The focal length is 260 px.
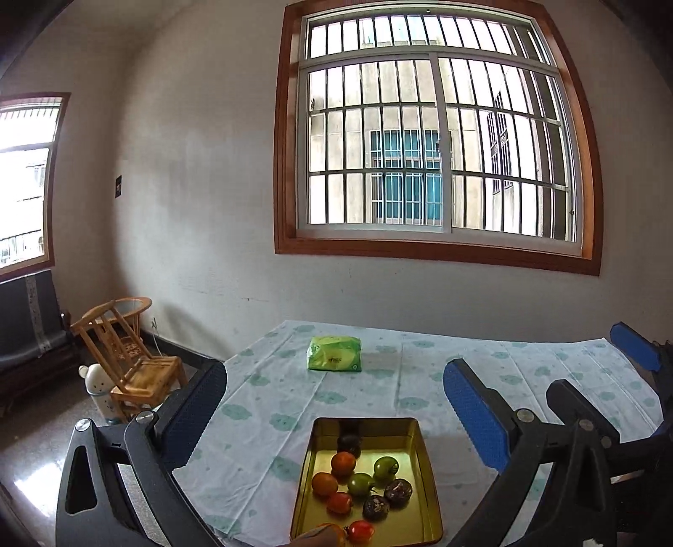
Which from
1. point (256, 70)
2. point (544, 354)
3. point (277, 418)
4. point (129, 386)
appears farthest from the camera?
point (256, 70)

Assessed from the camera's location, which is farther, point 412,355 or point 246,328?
point 246,328

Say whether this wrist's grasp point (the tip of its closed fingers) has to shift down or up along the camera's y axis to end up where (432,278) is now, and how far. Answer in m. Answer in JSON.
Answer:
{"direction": "up", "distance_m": 0.066}

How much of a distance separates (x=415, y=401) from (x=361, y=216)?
3.200ft

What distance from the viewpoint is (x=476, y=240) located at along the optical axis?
97.7 centimetres

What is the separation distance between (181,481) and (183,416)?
1.241ft

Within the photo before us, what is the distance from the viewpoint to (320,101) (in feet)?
3.862

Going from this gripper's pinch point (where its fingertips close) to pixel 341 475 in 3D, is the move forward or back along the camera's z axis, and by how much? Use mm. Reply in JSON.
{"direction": "forward", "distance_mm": 189}

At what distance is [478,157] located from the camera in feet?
3.269

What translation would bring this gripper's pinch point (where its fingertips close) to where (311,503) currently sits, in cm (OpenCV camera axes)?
(-3.2, 26.9, 13.6)

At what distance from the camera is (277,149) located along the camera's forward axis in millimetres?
1081

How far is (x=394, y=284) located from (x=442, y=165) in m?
0.570

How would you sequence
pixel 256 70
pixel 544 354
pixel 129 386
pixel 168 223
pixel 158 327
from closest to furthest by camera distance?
pixel 544 354, pixel 129 386, pixel 256 70, pixel 168 223, pixel 158 327

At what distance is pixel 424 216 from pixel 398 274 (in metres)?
0.353

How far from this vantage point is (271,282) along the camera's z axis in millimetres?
1254

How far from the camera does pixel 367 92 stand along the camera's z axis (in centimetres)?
108.8

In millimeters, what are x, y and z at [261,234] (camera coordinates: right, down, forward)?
(-358, -254, 1218)

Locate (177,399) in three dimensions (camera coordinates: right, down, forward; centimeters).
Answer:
(-5.5, 4.0, 7.2)

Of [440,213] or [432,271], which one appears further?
[440,213]

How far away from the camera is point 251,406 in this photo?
0.478m

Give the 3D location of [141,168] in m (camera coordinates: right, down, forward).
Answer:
(-1.558, -0.945, 1.488)

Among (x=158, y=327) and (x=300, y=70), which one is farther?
(x=158, y=327)

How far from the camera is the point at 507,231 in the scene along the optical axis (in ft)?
3.354

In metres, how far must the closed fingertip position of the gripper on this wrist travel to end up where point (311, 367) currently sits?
0.528

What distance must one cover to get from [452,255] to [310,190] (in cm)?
78.8

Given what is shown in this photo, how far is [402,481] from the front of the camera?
0.906 ft

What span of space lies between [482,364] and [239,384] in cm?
63.2
